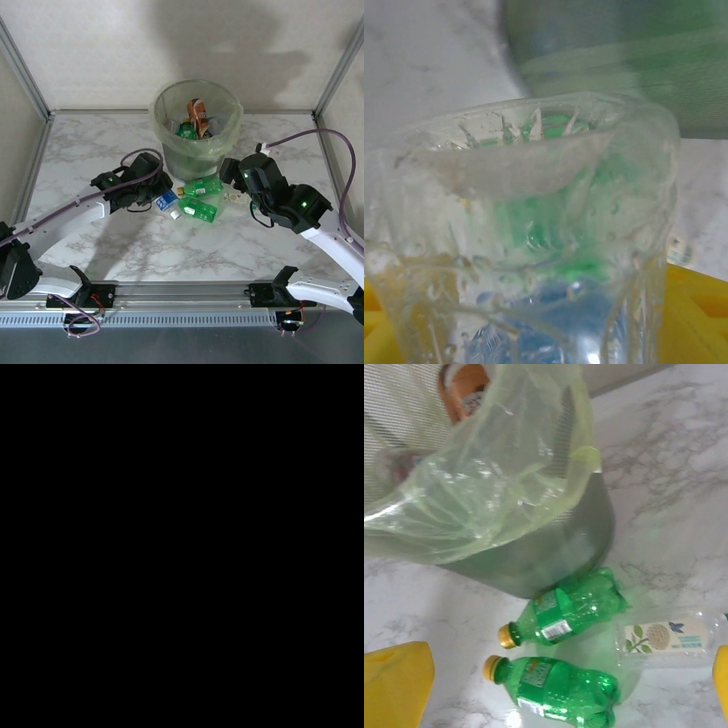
In this image, the white-capped bottle seen at column 699, row 634 sits on the gripper's right.
The fingertips would draw even with the white-capped bottle seen at column 699, row 634 after a forward move of 0.162 metres.
